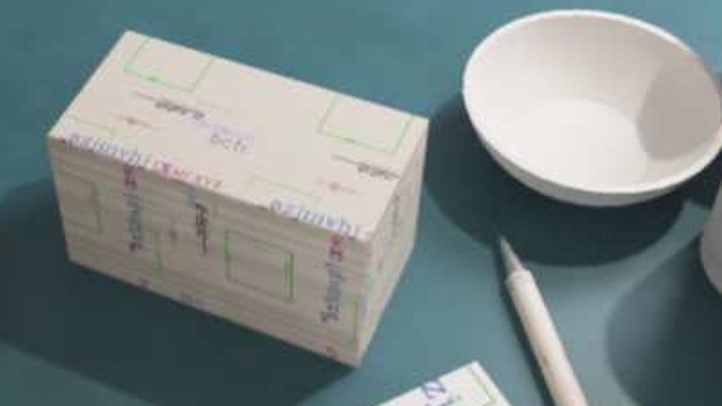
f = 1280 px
Question: Tell me which of the bowl at (595, 107) and the pen at (557, 372) is more distant from the lens.
Answer: the bowl

Question: Which one is closer up, point (559, 13) or point (434, 392)?
Answer: point (434, 392)

Question: Of point (541, 164) and point (291, 205), which is a longer way from the camera?
Answer: point (541, 164)

Question: Checking: how far is point (323, 345) from my camera right now? A rough figure will do.
Answer: 50 centimeters

Question: Kindly provide the distance between the bowl at (595, 107) and the pen at (557, 372). A rough figure will do.
Answer: 15 centimeters

Question: What's the camera's distance to point (664, 182)? A rough figure will do.
Answer: 53 centimeters

Question: How much distance separates the camera from point (583, 174)? A rough figure will do.
Answer: 57 centimeters

